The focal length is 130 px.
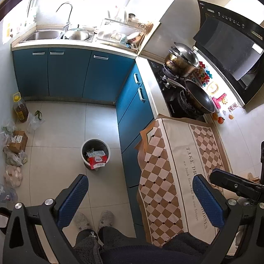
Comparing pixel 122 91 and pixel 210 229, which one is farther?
pixel 122 91

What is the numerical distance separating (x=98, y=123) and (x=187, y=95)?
1000 mm

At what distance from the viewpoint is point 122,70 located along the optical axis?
1.115 m

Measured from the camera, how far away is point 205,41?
2.149 feet

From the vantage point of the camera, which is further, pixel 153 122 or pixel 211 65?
pixel 211 65

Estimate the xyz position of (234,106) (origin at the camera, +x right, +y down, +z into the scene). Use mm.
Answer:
(770, -207, 692)

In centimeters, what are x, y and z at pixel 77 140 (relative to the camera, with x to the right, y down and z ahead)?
(-56.6, 7.7, 119.3)

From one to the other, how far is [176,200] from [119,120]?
3.277 feet

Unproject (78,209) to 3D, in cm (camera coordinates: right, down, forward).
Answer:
(-47.8, 66.6, 87.0)

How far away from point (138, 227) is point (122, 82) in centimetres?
140.5

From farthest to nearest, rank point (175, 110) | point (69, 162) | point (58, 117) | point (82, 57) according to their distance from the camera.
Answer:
1. point (58, 117)
2. point (69, 162)
3. point (82, 57)
4. point (175, 110)

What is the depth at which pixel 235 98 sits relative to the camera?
67.8 centimetres

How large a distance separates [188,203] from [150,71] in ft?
3.122

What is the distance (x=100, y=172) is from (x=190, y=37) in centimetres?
159.7

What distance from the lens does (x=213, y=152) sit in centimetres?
73.7

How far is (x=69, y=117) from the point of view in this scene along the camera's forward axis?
1.279 meters

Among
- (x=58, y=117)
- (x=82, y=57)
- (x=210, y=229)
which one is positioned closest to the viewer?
(x=210, y=229)

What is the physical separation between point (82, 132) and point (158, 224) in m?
1.119

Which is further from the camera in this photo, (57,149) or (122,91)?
(122,91)

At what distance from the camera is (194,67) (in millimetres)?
835

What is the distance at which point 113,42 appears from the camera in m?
0.899

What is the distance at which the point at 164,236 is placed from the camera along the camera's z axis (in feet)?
1.528

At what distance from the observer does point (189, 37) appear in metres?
0.854
